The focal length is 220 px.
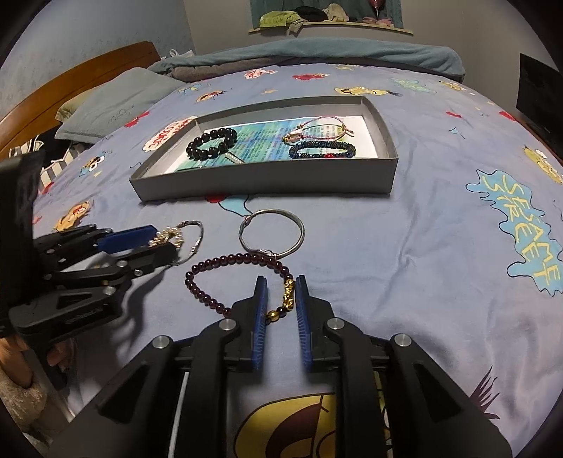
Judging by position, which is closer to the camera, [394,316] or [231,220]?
[394,316]

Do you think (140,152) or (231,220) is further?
(140,152)

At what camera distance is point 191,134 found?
32.9 centimetres

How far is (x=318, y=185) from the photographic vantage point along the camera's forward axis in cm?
17.5

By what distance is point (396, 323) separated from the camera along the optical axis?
0.10 m

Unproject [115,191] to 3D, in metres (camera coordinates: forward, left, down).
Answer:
(0.283, 0.272, -0.066)

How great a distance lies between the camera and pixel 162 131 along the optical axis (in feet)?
1.39

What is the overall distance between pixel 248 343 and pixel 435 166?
0.24m

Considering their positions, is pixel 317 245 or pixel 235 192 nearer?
pixel 317 245

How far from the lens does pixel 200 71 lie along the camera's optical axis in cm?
91.5

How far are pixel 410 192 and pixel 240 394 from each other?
19.3 cm

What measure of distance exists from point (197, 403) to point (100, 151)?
2.480 ft

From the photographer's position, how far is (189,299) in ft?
0.43

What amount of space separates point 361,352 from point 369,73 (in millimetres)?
845

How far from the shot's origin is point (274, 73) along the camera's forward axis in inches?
27.64

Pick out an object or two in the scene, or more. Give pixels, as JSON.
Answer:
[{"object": "plain silver ring bangle", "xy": [271, 231]}, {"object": "dark purple beaded bracelet", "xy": [211, 271]}]

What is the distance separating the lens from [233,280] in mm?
135

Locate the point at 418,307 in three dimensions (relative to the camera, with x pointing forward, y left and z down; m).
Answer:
(0.099, -0.080, 0.043)
